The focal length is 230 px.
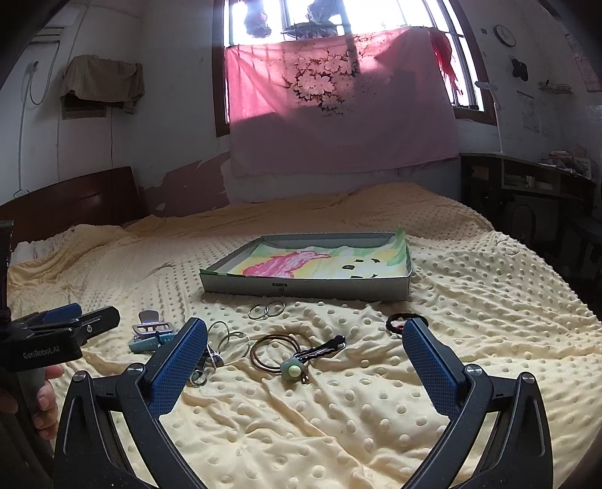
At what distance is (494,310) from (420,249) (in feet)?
0.692

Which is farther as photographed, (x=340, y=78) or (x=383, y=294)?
(x=340, y=78)

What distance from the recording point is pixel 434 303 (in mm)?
279

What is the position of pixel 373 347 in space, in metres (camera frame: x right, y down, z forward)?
(0.072, 0.094, 0.214)

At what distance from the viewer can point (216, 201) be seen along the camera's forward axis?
1446 millimetres

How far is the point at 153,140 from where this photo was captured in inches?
53.03

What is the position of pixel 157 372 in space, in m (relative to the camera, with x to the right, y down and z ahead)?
(-0.052, 0.043, 0.063)

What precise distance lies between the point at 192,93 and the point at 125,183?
85.4 centimetres

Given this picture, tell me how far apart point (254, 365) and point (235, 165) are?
1336 mm

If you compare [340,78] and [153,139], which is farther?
[153,139]

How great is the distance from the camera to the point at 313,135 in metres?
1.160

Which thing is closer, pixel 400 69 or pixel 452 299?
pixel 452 299

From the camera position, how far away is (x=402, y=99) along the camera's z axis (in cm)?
96.9

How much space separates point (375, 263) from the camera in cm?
41.9

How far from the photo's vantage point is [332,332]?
24.5 centimetres

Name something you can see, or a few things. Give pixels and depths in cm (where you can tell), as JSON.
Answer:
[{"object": "wooden headboard", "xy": [75, 199]}, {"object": "black hair tie", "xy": [396, 323]}, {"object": "pink cloth", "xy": [338, 101], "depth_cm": 106.6}, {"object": "dark desk", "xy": [527, 180]}, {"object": "green bead", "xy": [291, 370], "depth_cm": 19.9}, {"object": "tray wall", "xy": [301, 289], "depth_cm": 32.0}]

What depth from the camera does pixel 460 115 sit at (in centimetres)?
93.0

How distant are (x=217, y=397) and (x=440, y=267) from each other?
0.364 meters
